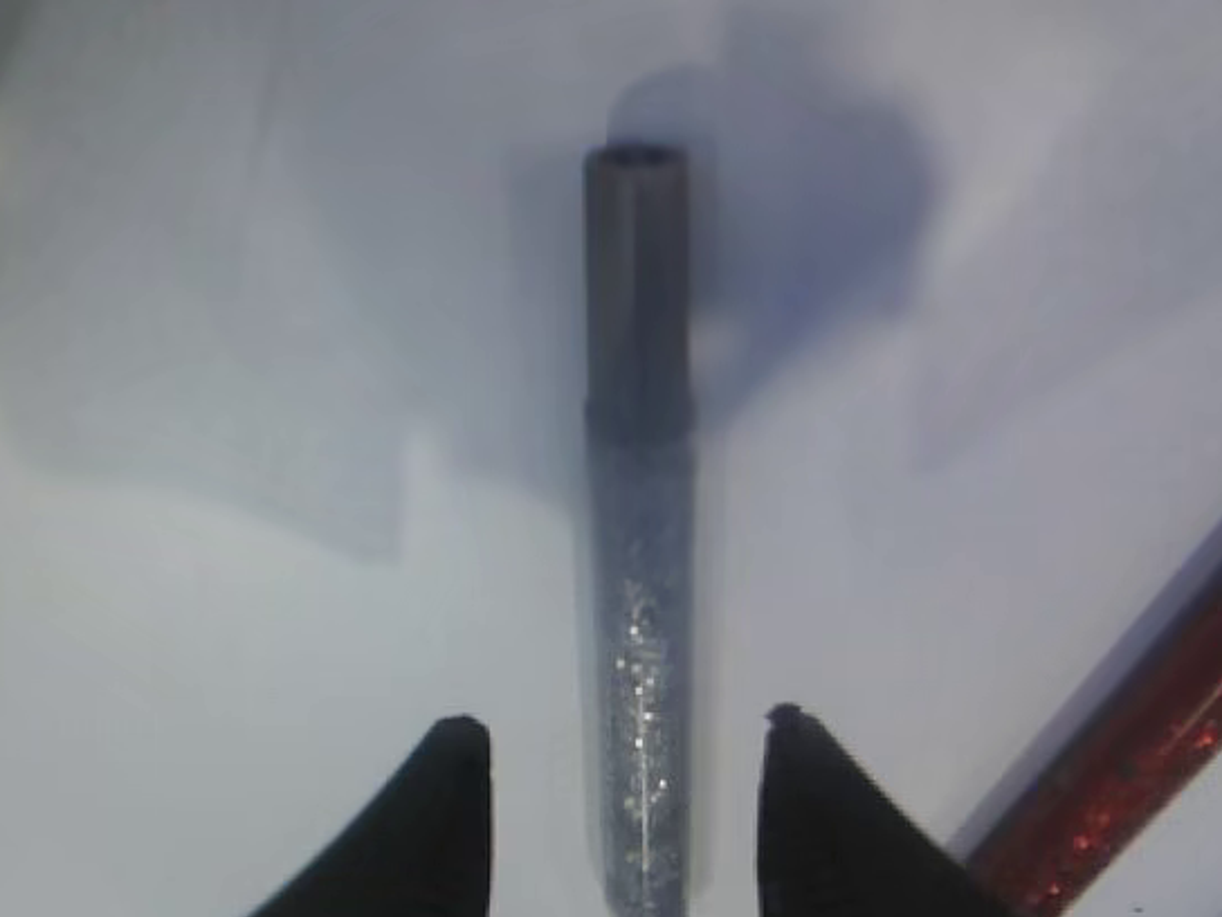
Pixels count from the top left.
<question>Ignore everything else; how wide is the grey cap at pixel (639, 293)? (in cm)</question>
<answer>About 1.2 cm.</answer>
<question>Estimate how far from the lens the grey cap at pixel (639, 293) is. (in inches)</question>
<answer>It's about 5.2 in away.</answer>
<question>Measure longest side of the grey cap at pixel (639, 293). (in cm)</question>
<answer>close to 3.5 cm</answer>
